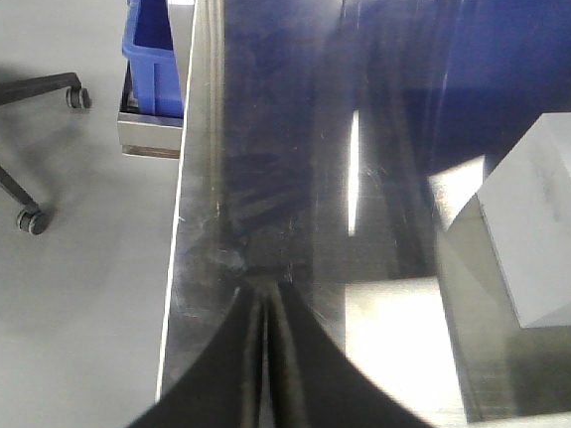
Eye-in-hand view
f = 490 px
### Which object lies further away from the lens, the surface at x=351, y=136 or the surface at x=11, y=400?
The surface at x=11, y=400 is further.

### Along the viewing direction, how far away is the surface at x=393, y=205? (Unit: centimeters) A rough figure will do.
30 centimetres.

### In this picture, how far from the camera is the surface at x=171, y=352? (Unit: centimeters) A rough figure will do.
About 25 centimetres from the camera.

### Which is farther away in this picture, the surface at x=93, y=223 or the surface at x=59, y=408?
Looks like the surface at x=93, y=223.

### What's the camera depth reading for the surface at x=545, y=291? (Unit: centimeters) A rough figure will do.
It's roughly 25 centimetres from the lens.

